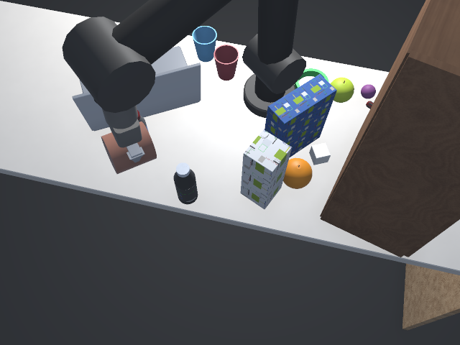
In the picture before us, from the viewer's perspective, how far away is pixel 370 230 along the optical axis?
99.8cm

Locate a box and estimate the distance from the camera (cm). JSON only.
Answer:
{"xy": [264, 168], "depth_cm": 91.3}

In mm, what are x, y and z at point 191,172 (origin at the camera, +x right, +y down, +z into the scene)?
(-87, -1, 1000)

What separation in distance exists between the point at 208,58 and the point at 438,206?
758 millimetres

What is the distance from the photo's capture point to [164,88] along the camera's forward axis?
1087mm

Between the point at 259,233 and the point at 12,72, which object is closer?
the point at 12,72

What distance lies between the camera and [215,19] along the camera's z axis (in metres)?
2.348

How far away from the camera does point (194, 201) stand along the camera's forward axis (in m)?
1.094

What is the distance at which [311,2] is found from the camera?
2.407 meters

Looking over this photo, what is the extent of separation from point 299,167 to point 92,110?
51.9cm

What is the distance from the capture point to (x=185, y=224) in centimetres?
183.8

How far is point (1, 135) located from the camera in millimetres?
1176

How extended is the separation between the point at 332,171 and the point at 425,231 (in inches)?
12.07

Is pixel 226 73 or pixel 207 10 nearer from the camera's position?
pixel 207 10

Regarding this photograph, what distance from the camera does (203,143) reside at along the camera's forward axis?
117.0 centimetres

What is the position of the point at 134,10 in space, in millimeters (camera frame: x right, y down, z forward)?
(-513, -867, 2371)

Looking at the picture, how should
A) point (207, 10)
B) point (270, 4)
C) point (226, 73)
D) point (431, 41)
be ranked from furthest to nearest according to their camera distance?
point (226, 73)
point (270, 4)
point (207, 10)
point (431, 41)

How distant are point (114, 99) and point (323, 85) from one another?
490 mm
